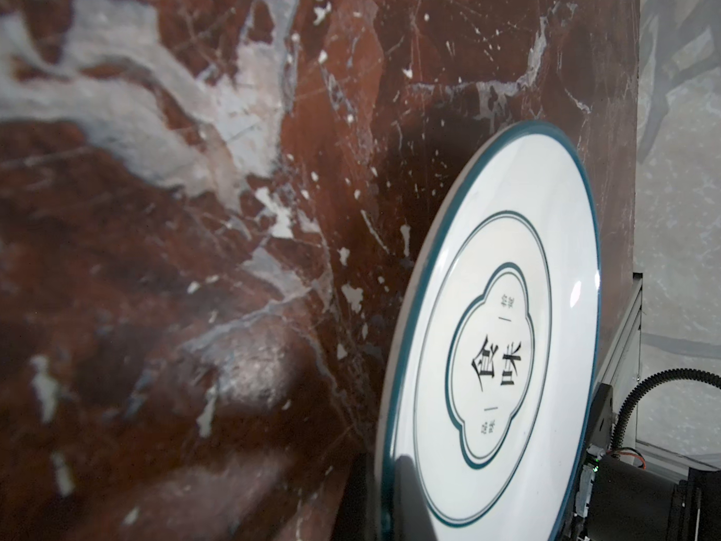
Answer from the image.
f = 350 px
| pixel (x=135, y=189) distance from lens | 6.8 centimeters |
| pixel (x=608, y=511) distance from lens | 25.0 centimeters |
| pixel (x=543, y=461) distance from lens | 18.2 centimeters |
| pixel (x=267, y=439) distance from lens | 8.9 centimeters |
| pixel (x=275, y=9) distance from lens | 8.3 centimeters |
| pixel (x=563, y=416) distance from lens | 19.0 centimeters |
